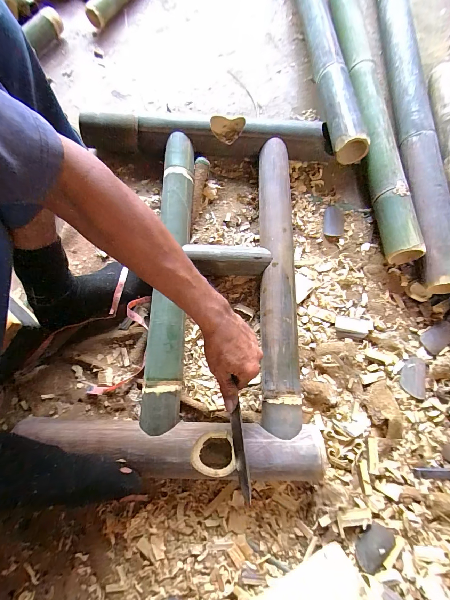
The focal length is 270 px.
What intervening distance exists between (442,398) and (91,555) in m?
0.647

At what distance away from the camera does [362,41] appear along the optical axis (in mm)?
693

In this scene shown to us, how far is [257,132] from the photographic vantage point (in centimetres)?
57.9

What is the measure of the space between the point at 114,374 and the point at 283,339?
31.9 centimetres

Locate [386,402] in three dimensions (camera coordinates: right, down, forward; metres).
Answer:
(0.280, 0.177, 0.471)

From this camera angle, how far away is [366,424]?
1.584ft

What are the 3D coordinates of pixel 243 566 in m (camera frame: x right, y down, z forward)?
(0.029, 0.421, 0.431)

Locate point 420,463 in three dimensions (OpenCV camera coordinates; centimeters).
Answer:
(33.0, 27.6, 45.9)

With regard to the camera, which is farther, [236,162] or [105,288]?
[236,162]

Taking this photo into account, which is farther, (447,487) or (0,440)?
(447,487)

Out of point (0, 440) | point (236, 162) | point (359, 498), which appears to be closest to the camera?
point (0, 440)

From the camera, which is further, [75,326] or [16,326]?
[75,326]

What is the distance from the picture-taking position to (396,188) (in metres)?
0.531

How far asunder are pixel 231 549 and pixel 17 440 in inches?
14.59

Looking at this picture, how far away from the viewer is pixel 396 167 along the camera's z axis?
0.544m

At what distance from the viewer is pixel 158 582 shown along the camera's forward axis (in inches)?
16.82

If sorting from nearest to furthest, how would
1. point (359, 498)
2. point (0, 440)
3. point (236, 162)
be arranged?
point (0, 440) → point (359, 498) → point (236, 162)

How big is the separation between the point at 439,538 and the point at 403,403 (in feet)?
0.672

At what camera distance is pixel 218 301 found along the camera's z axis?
38.2cm

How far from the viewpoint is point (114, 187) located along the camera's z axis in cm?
28.5

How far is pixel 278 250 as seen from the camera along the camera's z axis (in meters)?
0.512

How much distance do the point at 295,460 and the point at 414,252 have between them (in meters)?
0.428

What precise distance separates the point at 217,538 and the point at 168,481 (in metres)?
0.116
